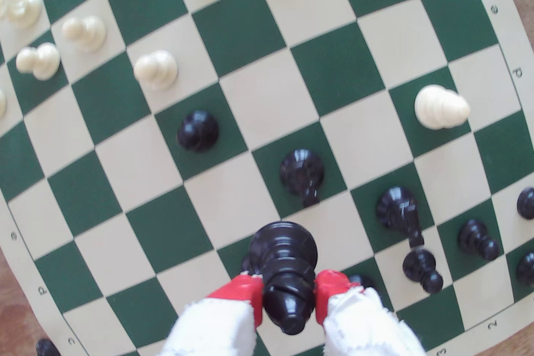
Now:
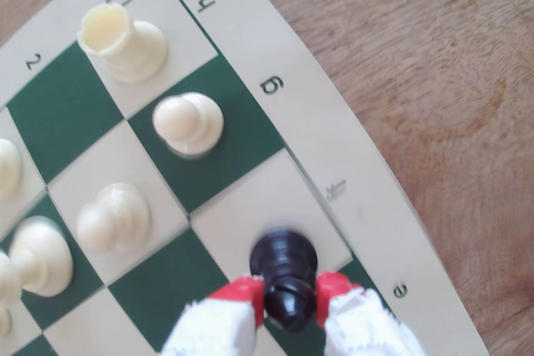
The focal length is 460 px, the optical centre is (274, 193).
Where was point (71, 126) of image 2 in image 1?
out of view
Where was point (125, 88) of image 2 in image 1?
out of view
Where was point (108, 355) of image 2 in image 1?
[309, 10]
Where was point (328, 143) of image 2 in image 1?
out of view
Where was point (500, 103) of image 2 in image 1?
out of view
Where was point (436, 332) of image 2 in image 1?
[511, 54]
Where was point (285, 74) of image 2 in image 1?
out of view
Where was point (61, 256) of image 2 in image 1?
out of view
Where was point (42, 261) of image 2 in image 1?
out of view
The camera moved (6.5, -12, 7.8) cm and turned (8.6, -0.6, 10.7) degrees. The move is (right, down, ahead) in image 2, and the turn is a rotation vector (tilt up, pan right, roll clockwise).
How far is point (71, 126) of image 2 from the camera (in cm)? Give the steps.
Match in image 1: out of view, so can't triangulate
Depth by eye ≈ 14.2 cm
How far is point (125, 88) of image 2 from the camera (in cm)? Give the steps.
Match in image 1: out of view, so can't triangulate
Depth by eye ≈ 14.2 cm
